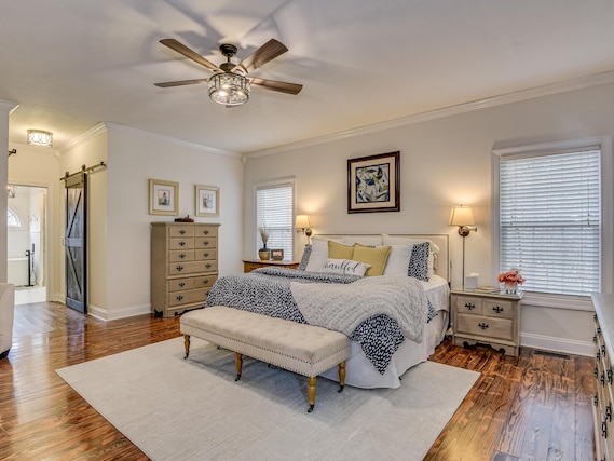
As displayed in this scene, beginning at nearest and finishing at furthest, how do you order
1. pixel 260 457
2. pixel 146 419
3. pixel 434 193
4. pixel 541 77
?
pixel 260 457 < pixel 146 419 < pixel 541 77 < pixel 434 193

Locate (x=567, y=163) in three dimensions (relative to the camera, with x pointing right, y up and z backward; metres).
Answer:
(2.63, 0.68, -3.69)

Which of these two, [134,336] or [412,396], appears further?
[134,336]

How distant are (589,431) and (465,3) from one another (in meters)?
2.79

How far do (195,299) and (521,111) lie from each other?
4.88 metres

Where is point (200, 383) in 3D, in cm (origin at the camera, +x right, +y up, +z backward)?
(-86, -123, -281)

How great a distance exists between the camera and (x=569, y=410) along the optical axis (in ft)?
8.16

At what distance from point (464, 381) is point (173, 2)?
3523mm

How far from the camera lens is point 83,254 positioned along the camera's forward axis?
5201mm

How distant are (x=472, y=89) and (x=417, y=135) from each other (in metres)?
0.97

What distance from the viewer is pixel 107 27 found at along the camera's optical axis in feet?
8.20

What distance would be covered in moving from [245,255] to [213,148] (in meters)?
2.05

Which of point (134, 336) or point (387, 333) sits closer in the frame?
point (387, 333)

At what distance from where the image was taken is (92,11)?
90.8 inches

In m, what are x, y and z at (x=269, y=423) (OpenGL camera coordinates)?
(-0.24, -1.23, -2.24)

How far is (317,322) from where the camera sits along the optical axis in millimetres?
2873

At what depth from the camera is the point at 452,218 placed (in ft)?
13.5

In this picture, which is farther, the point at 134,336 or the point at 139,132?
the point at 139,132

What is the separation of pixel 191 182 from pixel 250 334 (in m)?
3.82

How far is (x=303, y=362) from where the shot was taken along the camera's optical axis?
237 cm

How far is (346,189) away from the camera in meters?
5.32

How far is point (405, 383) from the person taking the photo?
2.87 m

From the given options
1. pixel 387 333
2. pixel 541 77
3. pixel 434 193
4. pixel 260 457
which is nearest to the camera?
pixel 260 457
